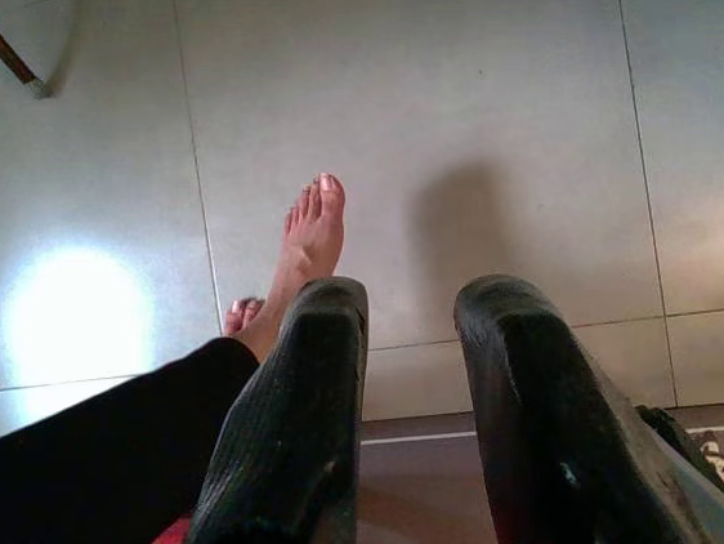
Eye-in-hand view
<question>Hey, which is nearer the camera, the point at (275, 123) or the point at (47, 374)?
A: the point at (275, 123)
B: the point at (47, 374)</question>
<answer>A</answer>
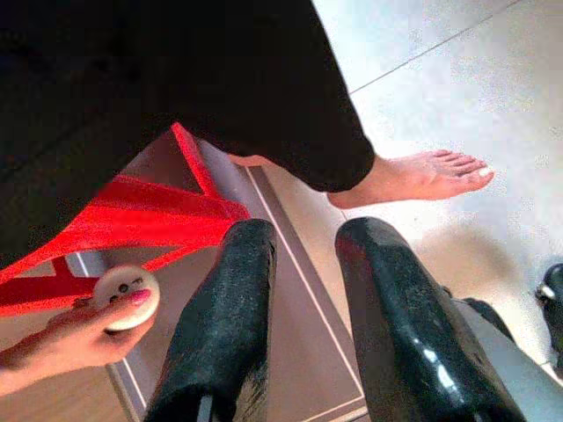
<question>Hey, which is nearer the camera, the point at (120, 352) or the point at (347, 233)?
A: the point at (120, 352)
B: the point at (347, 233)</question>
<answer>B</answer>
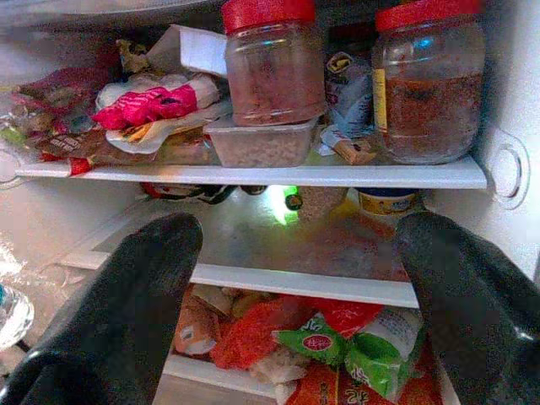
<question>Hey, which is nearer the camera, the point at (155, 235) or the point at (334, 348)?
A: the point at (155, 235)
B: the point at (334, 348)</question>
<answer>A</answer>
